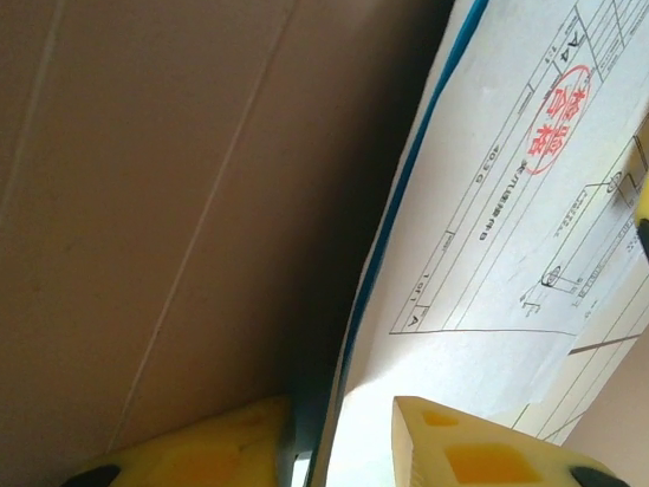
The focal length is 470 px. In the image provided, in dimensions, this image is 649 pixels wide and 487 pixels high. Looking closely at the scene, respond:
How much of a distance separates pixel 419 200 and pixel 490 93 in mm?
23

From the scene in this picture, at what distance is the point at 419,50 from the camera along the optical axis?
70mm

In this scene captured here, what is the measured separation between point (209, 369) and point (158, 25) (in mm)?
50

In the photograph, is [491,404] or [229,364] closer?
[229,364]

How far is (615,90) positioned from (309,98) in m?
0.097

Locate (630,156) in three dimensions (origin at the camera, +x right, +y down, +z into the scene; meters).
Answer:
(0.100, -0.028, 0.149)

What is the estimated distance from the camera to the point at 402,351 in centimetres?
11.0

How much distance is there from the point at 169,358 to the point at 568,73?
0.312ft

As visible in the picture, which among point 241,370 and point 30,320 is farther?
point 241,370

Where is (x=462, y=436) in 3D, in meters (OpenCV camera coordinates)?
(0.022, 0.030, 0.072)

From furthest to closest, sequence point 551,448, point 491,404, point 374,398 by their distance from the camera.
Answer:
point 491,404, point 374,398, point 551,448

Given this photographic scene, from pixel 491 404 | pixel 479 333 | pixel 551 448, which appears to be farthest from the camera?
pixel 491 404

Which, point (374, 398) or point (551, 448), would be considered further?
point (374, 398)

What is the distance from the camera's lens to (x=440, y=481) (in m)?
0.060

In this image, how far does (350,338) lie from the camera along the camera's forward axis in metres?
0.087

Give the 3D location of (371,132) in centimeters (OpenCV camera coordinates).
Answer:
(0.7, -1.7, 7.2)

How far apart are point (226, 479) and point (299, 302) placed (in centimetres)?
3.0

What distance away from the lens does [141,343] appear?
63 mm

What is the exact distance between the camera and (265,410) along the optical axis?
82 millimetres

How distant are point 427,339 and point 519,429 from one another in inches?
8.32

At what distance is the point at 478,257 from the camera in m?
0.112

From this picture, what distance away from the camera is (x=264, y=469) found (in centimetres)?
6.5

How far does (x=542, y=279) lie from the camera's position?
151 mm
